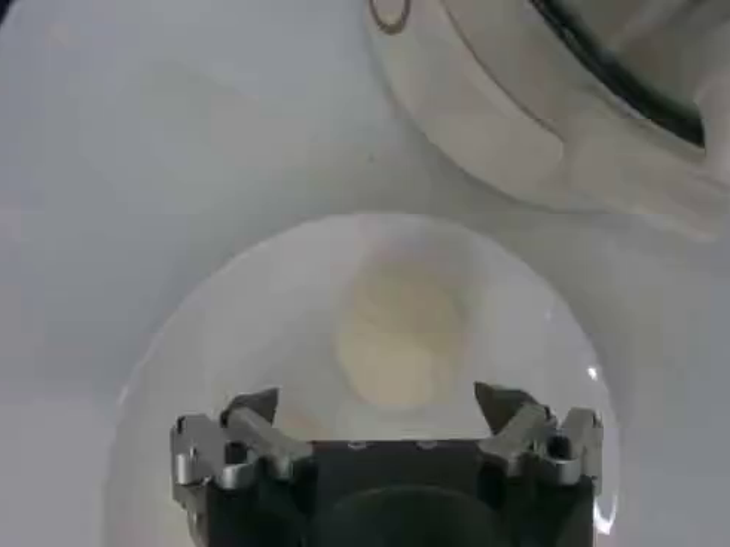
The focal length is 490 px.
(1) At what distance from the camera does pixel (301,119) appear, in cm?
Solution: 31 centimetres.
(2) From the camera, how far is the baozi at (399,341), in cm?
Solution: 30 centimetres.
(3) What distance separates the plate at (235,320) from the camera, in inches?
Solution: 11 inches.
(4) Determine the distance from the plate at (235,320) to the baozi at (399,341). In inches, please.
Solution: 4 inches.
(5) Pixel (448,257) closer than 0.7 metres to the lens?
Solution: Yep.
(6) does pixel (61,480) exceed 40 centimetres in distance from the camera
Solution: Nope.
